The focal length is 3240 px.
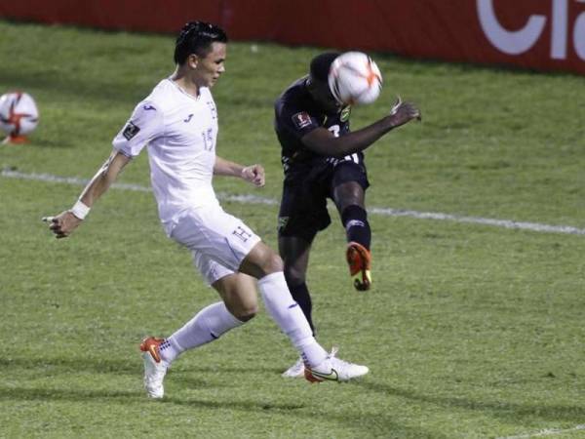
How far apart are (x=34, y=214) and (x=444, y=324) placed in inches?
332

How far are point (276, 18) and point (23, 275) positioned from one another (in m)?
18.0

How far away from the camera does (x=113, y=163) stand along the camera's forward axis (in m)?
17.1

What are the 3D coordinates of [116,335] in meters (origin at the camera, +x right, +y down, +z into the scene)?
(-1.15, 0.75, 21.09)

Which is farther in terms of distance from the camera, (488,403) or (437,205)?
(437,205)

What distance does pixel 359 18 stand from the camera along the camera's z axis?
1575 inches

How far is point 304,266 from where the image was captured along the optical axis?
19578 mm

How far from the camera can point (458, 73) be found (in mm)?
39187

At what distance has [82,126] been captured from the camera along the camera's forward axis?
123ft

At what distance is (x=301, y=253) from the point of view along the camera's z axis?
19.5 metres

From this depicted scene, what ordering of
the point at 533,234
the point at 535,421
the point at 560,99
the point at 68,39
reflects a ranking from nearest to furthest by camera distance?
the point at 535,421
the point at 533,234
the point at 560,99
the point at 68,39

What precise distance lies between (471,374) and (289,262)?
1398 millimetres

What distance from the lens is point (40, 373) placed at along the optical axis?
1916cm

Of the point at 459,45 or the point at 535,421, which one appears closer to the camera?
the point at 535,421

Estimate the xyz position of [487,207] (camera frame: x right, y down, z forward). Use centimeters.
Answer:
(179, -11, 2961)

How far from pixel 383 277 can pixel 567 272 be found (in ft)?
4.60

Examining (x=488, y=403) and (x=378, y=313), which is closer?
(x=488, y=403)

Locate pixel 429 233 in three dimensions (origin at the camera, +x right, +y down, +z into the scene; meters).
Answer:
(1.17, 0.12, 27.55)

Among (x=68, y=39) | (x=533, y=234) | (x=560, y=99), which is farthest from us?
(x=68, y=39)

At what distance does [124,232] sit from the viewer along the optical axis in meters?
27.6

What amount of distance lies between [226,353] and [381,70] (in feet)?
64.7

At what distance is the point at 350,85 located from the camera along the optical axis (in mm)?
18672

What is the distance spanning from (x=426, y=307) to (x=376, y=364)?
3010 millimetres
